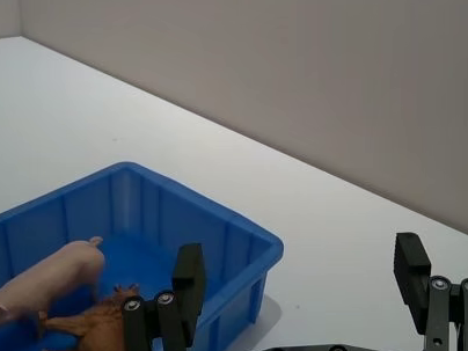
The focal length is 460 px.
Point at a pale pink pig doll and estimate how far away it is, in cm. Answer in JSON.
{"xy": [75, 264], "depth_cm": 32.8}
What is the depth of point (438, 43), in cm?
47.9
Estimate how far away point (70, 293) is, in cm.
35.3
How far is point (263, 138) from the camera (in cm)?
64.9
